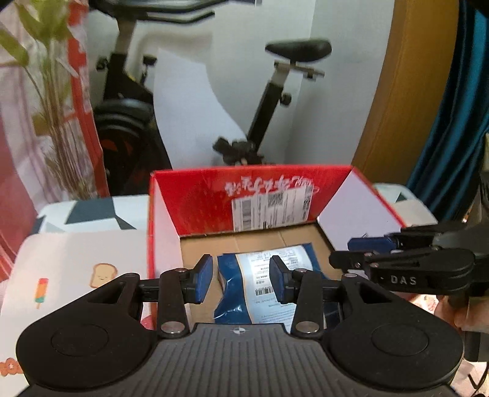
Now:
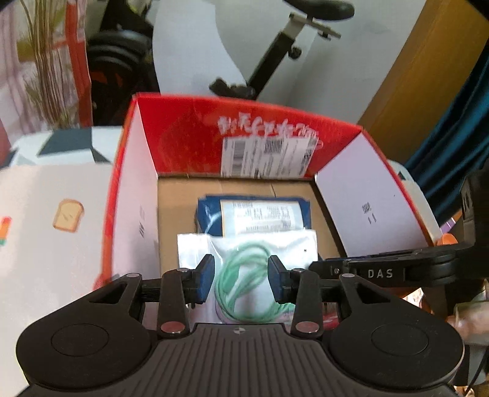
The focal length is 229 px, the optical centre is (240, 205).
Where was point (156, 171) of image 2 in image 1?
[177, 233]
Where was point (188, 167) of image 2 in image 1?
[205, 228]
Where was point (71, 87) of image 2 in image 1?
[85, 158]
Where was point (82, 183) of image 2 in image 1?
[112, 248]
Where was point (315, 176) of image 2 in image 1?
[317, 217]
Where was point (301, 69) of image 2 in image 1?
[294, 113]
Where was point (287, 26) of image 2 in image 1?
[274, 75]
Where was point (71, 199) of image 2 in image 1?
[104, 262]
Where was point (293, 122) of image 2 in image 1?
[289, 176]
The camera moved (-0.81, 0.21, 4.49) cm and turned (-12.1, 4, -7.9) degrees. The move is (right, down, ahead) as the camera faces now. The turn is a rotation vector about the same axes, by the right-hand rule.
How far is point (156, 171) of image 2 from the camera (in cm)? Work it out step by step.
In image 1: (177, 233)
Lens distortion: too large to triangulate
Depth by eye ≈ 27.1 cm
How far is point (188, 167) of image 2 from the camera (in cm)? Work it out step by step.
In image 1: (205, 228)
Lens distortion: small
Corrected for the turn = (205, 228) rotated by (12.1, -4, 7.9) degrees = (189, 173)
Parallax in y = 173 - 167 = 6 px, too small to triangulate
Depth by eye ≈ 27.8 cm
